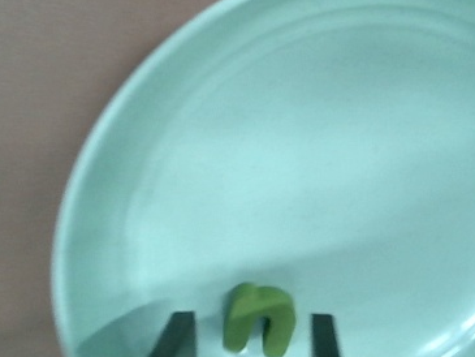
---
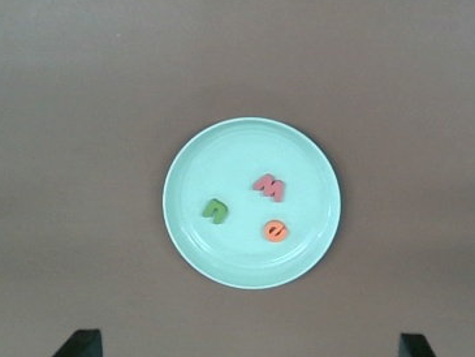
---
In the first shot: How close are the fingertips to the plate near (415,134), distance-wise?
0.087 m
